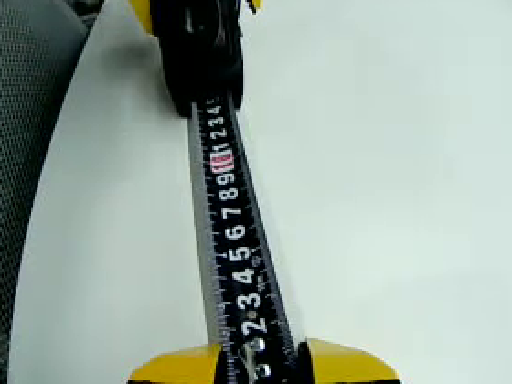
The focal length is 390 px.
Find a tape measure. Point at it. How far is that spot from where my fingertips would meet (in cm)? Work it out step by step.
Where the fingertips would meet: at (263, 341), depth ≈ 12.5 cm
Tape measure: at (251, 328), depth ≈ 12.1 cm
Ahead = object depth − fingertip depth = 12.1 − 12.5 = -0.4 cm
Right of the fingertips ≈ -0.4 cm
Down from the fingertips ≈ -0.7 cm
Distance = √(ahead² + right² + down²) = √((-0.4)² + (-0.4)² + (-0.7)²) = 0.9 cm
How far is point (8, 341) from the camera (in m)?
0.152
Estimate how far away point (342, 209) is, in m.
0.168
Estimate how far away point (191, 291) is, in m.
0.146
